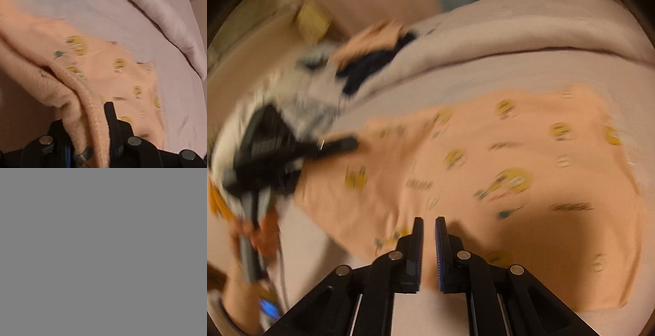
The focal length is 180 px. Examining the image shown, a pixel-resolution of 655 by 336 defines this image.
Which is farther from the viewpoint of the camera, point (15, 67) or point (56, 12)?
point (56, 12)

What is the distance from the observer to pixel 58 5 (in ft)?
0.751

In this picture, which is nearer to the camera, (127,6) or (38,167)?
(38,167)

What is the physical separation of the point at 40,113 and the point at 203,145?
675 millimetres

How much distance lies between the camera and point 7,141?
147 mm

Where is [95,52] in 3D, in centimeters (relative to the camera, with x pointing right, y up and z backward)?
(-1.2, 4.6, -25.5)

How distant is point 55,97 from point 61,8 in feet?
0.600

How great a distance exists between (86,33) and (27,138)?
16.9 centimetres

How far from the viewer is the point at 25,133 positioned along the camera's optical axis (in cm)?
16.1

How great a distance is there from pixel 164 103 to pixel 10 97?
1.144 feet

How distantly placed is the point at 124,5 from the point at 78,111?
1.091ft

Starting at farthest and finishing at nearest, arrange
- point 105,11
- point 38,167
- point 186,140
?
point 186,140 > point 105,11 > point 38,167

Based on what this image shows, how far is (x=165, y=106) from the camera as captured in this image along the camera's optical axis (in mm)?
412

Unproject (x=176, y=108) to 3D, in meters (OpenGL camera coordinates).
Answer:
(0.198, -0.071, -0.455)

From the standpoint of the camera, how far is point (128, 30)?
1.164 ft

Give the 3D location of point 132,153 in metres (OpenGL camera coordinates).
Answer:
(0.014, -0.033, -0.079)

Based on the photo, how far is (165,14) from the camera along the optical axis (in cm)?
42.2

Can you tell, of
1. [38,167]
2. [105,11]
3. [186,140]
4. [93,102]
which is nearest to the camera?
[38,167]

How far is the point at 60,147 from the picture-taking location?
3.28 inches

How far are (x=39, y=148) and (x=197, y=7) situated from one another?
4.372ft

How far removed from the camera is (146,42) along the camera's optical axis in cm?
40.6

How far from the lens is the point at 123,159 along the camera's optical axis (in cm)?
7.9

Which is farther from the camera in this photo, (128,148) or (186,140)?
(186,140)
